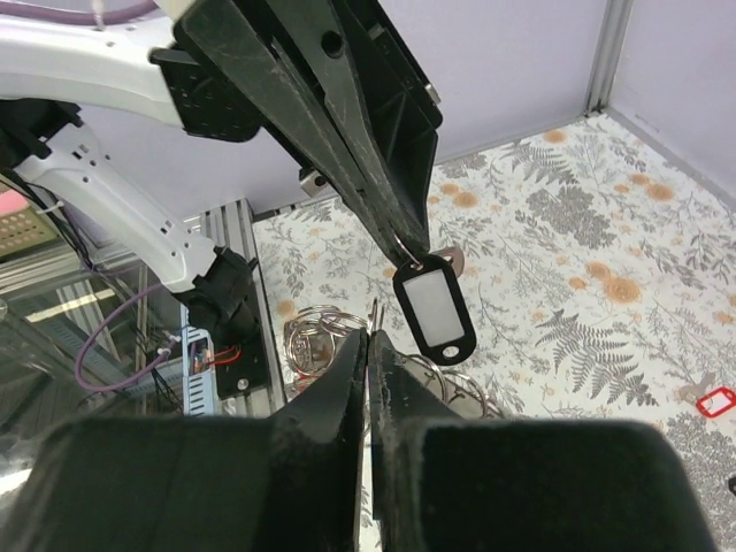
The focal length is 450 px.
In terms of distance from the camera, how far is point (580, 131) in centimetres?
83.5

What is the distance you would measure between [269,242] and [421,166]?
602 millimetres

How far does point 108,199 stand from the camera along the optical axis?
44.5 centimetres

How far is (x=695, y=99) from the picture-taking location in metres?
0.705

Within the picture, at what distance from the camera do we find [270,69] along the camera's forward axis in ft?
0.542

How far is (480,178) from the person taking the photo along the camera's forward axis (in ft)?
2.591

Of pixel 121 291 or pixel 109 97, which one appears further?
pixel 121 291

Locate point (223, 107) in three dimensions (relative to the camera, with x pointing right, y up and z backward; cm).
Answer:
(-9.4, 11.0, -28.3)

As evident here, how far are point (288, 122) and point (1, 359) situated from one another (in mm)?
794

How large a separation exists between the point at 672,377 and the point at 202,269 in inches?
21.97

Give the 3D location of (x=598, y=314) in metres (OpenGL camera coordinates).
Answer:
(0.296, -0.044, -0.585)

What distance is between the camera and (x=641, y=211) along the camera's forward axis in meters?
0.687

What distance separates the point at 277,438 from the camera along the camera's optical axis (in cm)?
3.3

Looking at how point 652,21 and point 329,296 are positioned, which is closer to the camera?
point 329,296

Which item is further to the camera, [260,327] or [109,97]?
[260,327]

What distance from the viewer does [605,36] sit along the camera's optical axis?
2.637ft

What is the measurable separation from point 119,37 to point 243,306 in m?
0.362
